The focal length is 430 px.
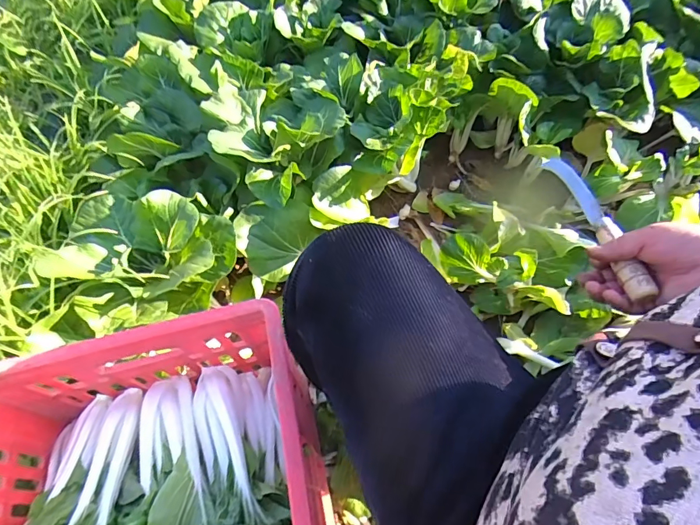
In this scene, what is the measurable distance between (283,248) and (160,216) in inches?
7.56

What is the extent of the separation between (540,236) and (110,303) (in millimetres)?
724

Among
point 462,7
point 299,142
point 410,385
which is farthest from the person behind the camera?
point 462,7

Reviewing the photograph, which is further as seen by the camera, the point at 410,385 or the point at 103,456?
the point at 103,456

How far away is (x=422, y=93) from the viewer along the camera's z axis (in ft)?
2.358

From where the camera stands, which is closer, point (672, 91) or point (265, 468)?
point (265, 468)

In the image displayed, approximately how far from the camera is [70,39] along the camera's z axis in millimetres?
933

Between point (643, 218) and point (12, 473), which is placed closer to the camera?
point (12, 473)

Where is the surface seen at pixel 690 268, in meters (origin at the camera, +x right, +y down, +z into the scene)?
(0.292, 0.005, 0.342)

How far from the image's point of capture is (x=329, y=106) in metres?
0.747

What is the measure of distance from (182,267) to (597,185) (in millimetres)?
744

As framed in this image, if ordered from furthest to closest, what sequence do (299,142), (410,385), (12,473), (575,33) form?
(575,33)
(299,142)
(12,473)
(410,385)

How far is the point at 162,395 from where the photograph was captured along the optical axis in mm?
558

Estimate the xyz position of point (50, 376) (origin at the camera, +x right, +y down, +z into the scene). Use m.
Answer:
(-0.331, 0.127, 0.517)

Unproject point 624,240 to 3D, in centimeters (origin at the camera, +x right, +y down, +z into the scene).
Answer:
(25.7, -2.1, 38.0)

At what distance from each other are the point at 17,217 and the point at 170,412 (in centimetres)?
42.9

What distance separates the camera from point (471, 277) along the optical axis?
0.732 metres

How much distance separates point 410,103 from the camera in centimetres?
72.6

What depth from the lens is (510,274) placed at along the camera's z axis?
648 millimetres

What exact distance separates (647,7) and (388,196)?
69.3 cm

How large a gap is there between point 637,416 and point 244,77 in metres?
0.861

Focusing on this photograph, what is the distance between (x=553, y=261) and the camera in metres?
0.785

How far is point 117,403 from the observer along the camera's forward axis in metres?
0.568
